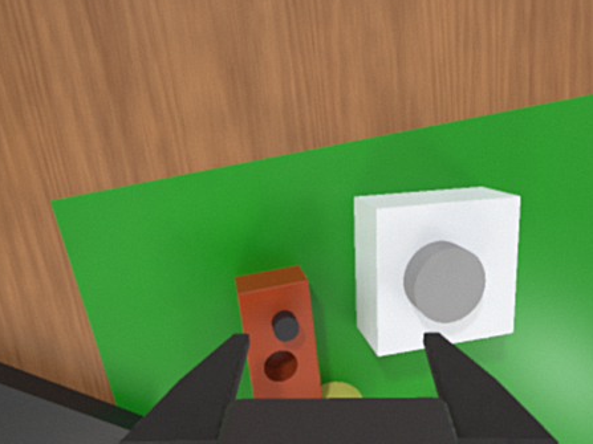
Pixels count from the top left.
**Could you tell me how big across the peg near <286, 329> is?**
1 cm

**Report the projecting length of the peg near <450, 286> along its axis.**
1 cm

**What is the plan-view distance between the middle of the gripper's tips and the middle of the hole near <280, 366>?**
3 cm

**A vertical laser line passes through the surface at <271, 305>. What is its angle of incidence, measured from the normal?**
1°

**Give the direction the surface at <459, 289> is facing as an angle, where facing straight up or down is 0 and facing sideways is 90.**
0°

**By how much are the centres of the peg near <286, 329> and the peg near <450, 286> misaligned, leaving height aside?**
7 cm

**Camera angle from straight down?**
17°

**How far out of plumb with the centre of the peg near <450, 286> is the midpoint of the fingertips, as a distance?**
6 cm

